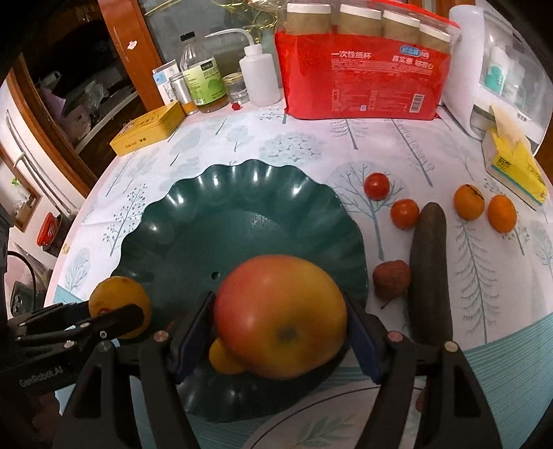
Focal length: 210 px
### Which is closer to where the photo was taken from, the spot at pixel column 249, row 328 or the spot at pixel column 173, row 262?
the spot at pixel column 249, row 328

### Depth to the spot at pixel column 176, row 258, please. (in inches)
~7.6 inches

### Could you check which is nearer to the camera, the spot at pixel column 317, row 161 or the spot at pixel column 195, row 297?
the spot at pixel column 195, row 297

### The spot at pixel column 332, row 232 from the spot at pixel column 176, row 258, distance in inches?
~5.8 inches

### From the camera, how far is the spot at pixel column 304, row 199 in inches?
~7.5 inches

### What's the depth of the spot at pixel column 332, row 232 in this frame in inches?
~6.6 inches

